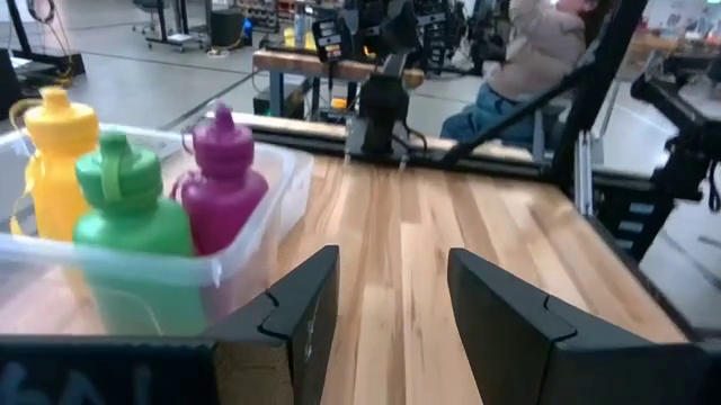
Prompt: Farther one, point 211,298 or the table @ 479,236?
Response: the table @ 479,236

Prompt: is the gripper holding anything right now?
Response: No, the jaws are open with nothing between them.

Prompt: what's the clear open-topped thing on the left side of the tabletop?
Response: a plastic bin

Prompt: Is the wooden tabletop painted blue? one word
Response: No

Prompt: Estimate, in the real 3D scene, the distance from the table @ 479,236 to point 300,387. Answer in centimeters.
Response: 50.3 centimeters

